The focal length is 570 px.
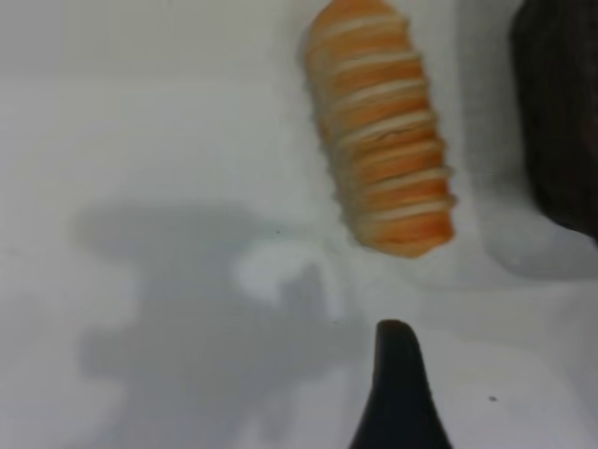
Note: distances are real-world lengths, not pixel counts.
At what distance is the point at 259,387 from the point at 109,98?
6.98 inches

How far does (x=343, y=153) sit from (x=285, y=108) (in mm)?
47

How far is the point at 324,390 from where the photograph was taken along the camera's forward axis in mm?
326

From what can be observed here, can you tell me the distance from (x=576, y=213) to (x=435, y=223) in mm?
78

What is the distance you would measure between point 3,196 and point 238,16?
0.160m

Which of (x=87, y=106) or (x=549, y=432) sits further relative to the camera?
(x=549, y=432)

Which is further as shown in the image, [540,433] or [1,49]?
[540,433]

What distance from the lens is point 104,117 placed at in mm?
309

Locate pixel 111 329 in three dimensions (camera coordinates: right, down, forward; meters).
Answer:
(-0.102, 0.052, 0.303)

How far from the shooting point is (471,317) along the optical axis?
0.348 m

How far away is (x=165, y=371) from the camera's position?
30.8cm

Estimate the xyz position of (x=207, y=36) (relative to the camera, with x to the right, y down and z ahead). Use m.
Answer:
(-0.055, -0.110, 0.324)

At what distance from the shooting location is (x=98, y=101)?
0.309 metres

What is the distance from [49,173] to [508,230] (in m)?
0.267

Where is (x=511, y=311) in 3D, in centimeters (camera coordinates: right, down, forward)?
(12.6, 4.9, 35.4)

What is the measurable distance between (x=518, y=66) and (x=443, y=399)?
207mm

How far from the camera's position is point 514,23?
35.9 centimetres

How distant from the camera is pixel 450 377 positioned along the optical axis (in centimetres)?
34.3

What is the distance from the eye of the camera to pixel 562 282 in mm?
362

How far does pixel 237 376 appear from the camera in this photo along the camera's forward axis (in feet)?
1.036
